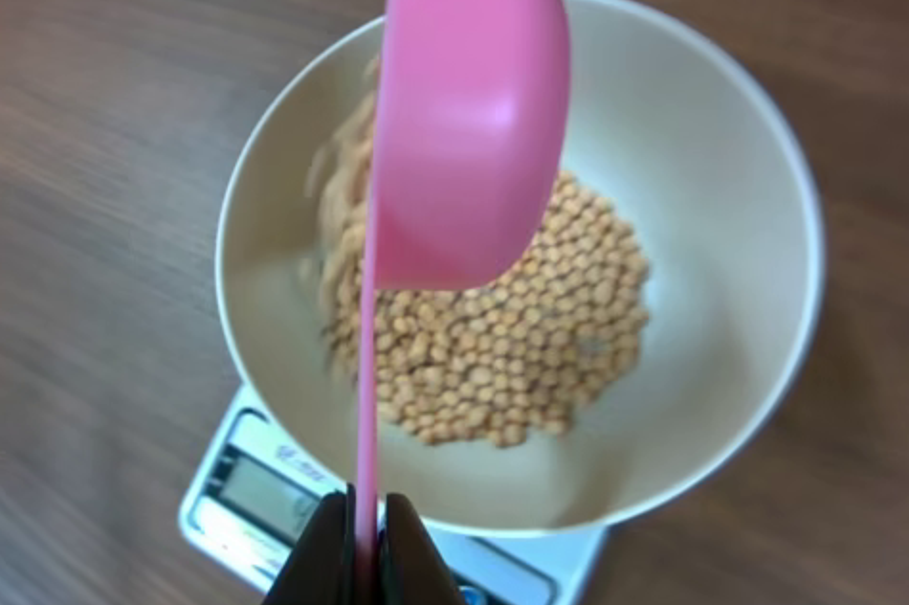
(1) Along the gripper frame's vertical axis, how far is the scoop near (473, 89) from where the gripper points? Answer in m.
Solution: For the arm to point straight at the scoop near (473, 89), its up/down shift in gripper coordinates is 0.060 m up.
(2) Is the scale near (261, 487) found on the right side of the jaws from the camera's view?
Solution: no
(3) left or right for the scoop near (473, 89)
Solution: Right.
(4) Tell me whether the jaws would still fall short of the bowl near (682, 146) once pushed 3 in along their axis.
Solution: yes
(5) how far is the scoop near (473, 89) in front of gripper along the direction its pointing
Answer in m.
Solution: 0.034 m.
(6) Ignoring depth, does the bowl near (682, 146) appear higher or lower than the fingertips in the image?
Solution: The bowl near (682, 146) is higher in the image.
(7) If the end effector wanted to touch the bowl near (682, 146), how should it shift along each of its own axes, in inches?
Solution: Measured from the fingertips in the end effector's frame, the bowl near (682, 146) lies 4.0 in right, 1.3 in up and 5.2 in forward.
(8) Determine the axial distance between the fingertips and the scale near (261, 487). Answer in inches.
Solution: 5.0 in ahead.
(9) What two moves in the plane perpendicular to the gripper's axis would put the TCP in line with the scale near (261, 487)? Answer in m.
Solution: Move the gripper 0.044 m left and 0.106 m down.
